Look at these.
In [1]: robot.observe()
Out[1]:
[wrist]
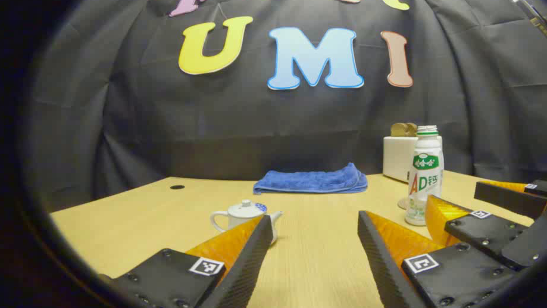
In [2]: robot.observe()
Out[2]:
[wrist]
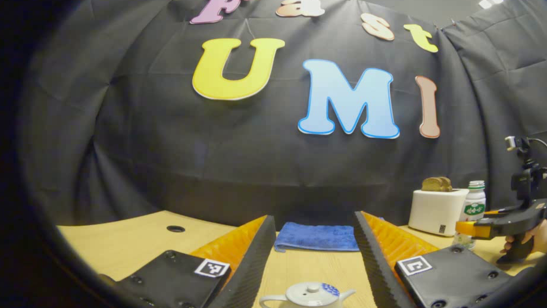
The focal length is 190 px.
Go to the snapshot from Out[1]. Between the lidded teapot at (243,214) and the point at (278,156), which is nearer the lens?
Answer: The lidded teapot at (243,214)
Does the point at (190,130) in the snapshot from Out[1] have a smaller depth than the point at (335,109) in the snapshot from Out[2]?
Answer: No
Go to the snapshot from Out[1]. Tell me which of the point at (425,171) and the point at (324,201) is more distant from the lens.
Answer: The point at (324,201)
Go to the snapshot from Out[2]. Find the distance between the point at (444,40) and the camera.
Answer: Roughly 63.9 centimeters
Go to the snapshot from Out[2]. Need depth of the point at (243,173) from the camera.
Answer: Roughly 60.7 centimeters
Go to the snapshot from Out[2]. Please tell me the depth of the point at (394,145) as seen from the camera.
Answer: Roughly 58.1 centimeters
